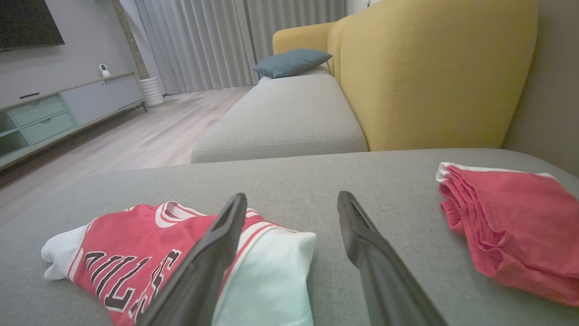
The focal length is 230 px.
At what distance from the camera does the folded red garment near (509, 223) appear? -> About 20.8 cm.
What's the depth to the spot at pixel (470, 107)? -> 51.1 cm.
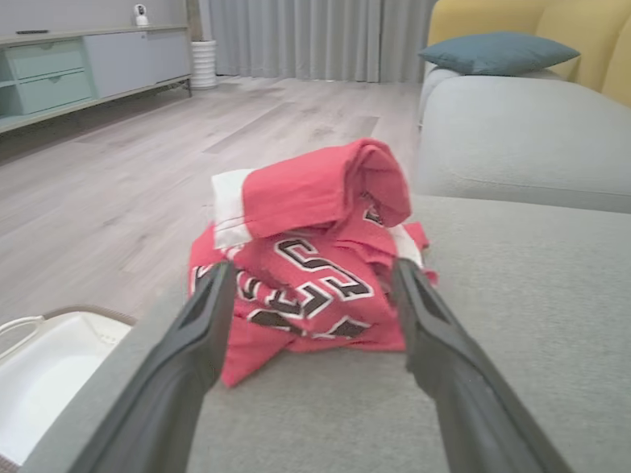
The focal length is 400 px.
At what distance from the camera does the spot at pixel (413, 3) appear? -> About 334.4 cm.
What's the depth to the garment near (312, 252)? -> 26.2 cm.
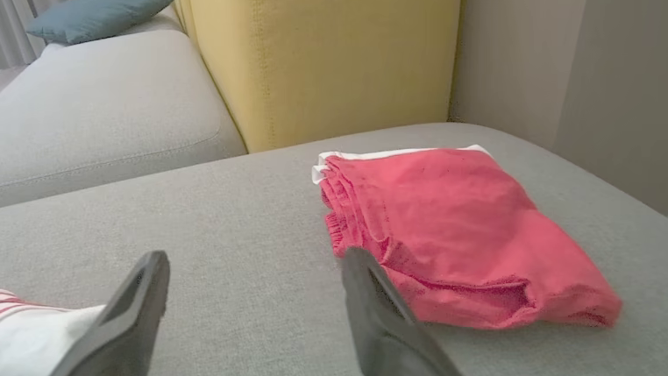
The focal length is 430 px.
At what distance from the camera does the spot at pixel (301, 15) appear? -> About 57.1 cm.
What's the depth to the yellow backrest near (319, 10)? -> 57.4 cm.
